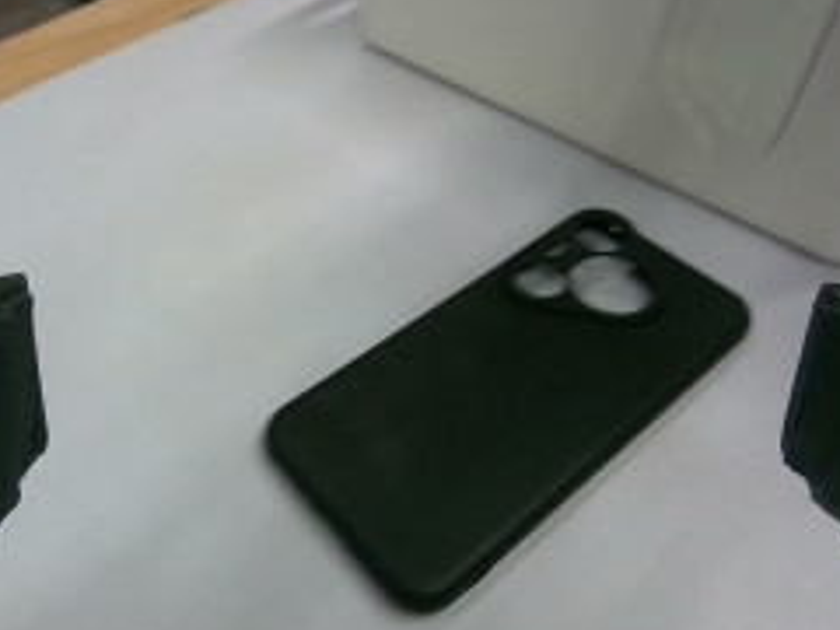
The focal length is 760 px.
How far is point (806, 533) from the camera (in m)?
0.22
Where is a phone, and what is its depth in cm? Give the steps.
Pixel: (439, 446)
Opposite edges: (441, 305), (587, 475)
Apparent size = √((587 − 441)² + (475 − 305)²) = 224 px
Physical size ≈ 7.4 cm
Depth = focal length × physical size ÷ apparent size = 760 × 7.4 ÷ 224 = 25.1 cm
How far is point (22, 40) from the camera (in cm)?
46.6
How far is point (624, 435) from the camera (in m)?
0.23
